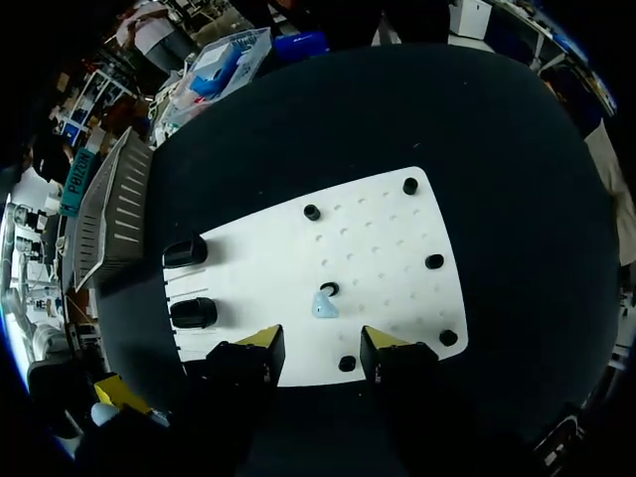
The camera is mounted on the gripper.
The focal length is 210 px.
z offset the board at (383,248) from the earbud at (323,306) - 27 mm
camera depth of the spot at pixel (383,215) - 156 mm
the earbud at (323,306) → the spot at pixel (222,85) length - 622 mm
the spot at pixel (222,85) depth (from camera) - 396 mm
